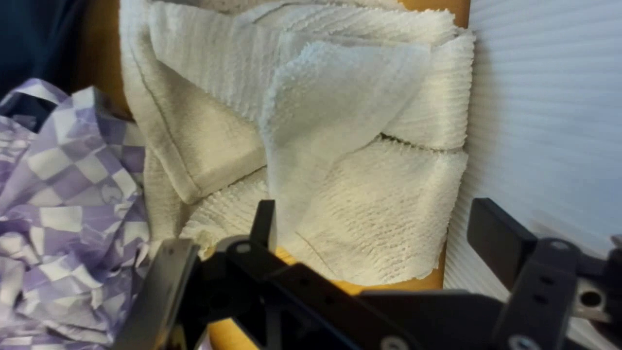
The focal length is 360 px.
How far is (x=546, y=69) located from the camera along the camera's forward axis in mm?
159

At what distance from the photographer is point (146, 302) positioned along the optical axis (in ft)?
0.281

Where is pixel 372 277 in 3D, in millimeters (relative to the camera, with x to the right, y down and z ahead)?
(41, 70, 245)

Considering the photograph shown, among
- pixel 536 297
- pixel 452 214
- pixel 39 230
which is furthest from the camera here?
pixel 452 214

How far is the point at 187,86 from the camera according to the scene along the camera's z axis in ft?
0.603

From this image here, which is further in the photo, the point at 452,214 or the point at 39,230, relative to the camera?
the point at 452,214

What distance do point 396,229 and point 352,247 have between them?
3.1 cm

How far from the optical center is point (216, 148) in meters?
0.210

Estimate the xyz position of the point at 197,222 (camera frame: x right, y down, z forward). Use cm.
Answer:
(-6.7, 2.7, 20.7)

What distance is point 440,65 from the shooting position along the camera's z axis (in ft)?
0.627

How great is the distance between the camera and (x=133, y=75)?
174mm

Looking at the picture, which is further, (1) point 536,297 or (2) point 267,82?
(2) point 267,82

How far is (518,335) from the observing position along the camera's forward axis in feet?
0.231

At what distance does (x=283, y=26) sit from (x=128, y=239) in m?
0.139

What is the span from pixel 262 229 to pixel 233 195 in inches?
3.54

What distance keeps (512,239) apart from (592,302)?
0.087ft

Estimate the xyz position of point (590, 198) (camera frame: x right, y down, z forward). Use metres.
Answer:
(0.109, 0.008, 0.140)

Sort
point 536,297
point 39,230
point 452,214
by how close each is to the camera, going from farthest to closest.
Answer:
point 452,214 → point 39,230 → point 536,297

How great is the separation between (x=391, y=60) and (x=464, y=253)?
14.2cm

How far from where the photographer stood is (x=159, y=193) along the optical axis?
205mm

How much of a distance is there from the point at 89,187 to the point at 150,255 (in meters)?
0.055

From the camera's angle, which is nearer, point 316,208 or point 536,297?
point 536,297

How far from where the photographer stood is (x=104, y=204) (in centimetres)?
18.2
